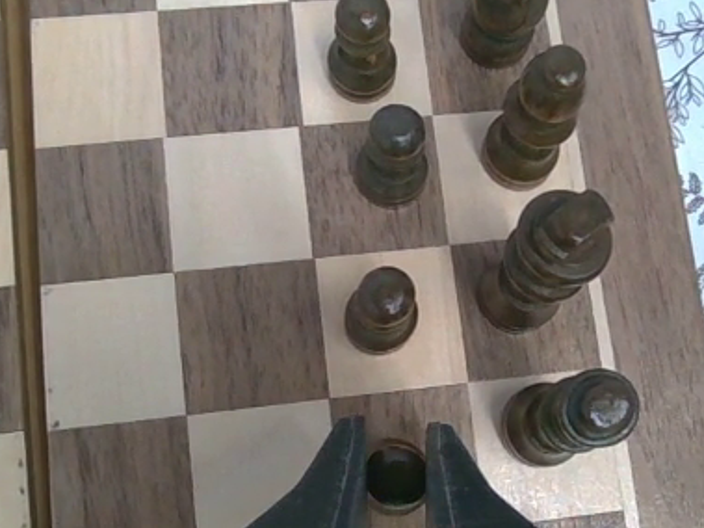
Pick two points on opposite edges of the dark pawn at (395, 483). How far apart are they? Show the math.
True size ≈ 1.4 cm
Edge pixels: (395, 439), (395, 514)
Size in the image = 514 − 439 = 75 px
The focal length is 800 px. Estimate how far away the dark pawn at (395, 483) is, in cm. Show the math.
Distance from the camera = focal length × true size ÷ size in the image = 800 × 1.4 ÷ 75 = 14.9 cm
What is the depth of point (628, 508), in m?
0.170
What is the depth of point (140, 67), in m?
0.178
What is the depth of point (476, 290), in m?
0.174
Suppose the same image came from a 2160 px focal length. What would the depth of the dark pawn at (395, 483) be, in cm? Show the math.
Distance from the camera = focal length × true size ÷ size in the image = 2160 × 1.4 ÷ 75 = 40.3 cm
